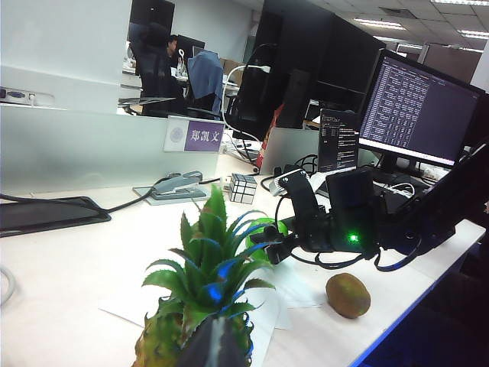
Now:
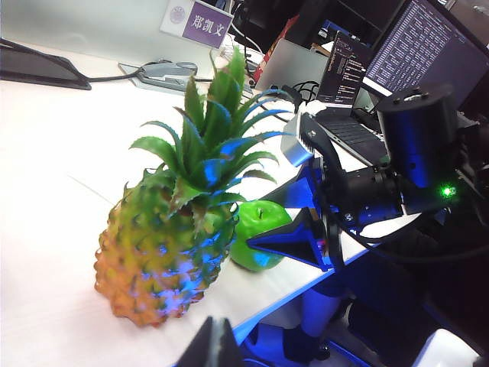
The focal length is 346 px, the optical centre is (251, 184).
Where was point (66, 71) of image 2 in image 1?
[87, 209]
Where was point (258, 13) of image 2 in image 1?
[248, 110]
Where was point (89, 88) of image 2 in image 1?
[110, 218]
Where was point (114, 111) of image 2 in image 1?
[133, 234]
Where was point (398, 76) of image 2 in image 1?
[392, 130]
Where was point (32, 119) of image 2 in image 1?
[63, 263]
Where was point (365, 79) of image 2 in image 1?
[361, 140]
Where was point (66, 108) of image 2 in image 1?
[91, 244]
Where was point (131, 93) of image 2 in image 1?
[146, 214]
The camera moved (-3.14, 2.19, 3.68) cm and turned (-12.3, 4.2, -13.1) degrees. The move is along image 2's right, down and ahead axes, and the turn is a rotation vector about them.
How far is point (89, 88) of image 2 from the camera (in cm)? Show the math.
Match in image 1: (110, 218)
Lens distortion: small
Without the rotation = (110, 218) rotated by (12.3, -4.2, 13.1) degrees = (82, 106)
Parallax in y = 106 - 88 = 18 px
Pixels from centre = 106 - 184 = -78 px
Depth = (focal length × move down - pixels from centre × move ahead) / parallax = (346 × 2.19 - (-78) × 3.68) / 18 = (757.74 - (-287.04)) / 18 = 1044.78 / 18 = 58.0 cm
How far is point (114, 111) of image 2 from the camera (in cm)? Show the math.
Match in image 1: (133, 234)
Lens distortion: small
Without the rotation = (133, 234) rotated by (12.3, -4.2, 13.1) degrees = (104, 128)
Parallax in y = 128 - 111 = 17 px
Pixels from centre = 128 - 184 = -56 px
Depth = (focal length × move down - pixels from centre × move ahead) / parallax = (346 × 2.19 - (-56) × 3.68) / 17 = (757.74 - (-206.08)) / 17 = 963.82 / 17 = 56.7 cm
